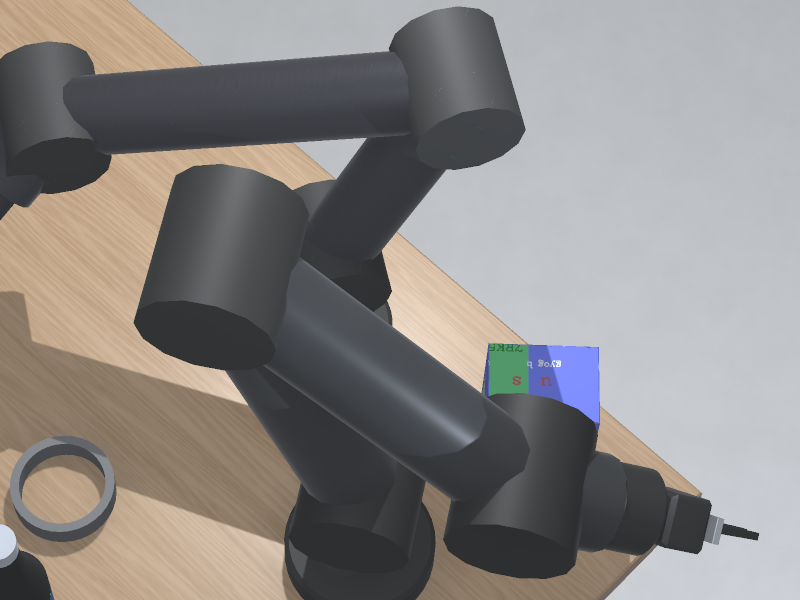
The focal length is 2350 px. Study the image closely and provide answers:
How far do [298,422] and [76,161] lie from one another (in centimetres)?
33.0

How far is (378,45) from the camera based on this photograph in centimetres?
309.3

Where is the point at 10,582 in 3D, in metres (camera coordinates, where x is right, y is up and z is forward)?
(-0.309, -0.224, 1.865)

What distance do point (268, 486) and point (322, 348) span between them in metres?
0.48

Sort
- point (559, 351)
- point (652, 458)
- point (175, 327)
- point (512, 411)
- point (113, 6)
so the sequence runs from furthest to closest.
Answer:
1. point (113, 6)
2. point (652, 458)
3. point (559, 351)
4. point (512, 411)
5. point (175, 327)

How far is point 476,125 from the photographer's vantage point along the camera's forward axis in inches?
70.80

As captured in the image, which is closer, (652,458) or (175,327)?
(175,327)

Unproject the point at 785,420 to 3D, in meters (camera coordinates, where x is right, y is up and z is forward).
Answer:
(0.469, -0.146, 2.860)

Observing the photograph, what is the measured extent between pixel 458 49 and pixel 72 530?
1.879 feet

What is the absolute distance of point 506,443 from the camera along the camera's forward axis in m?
1.74

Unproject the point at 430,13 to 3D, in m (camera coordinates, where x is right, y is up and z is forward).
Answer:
(0.024, 0.221, 1.818)

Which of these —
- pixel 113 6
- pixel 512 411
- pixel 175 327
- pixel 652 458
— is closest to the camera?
pixel 175 327

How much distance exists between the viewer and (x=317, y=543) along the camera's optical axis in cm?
192.5

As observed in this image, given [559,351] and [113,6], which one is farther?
[113,6]

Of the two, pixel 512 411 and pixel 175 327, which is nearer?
pixel 175 327

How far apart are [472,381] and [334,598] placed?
0.849 ft

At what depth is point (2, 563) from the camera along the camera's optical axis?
1829 millimetres

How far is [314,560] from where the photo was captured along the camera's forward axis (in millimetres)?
2037

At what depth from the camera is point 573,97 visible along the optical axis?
306.4 cm

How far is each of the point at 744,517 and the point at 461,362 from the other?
0.75 metres

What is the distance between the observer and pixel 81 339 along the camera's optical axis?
216.7 cm

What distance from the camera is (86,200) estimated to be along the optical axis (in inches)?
87.96

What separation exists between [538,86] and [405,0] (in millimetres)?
218
